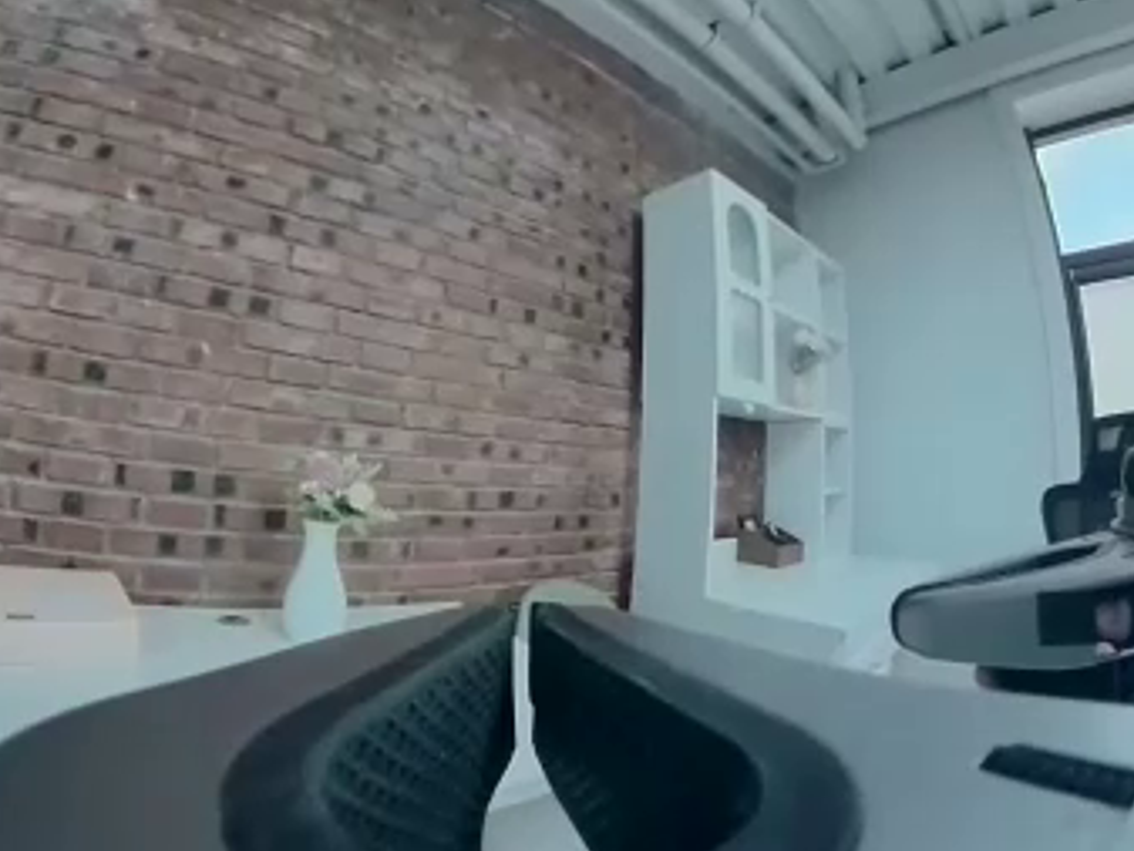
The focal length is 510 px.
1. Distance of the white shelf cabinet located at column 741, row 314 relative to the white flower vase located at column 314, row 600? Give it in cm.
130.2
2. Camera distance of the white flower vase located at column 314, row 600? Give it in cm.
76.4
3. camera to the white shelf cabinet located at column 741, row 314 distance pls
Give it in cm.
141.8
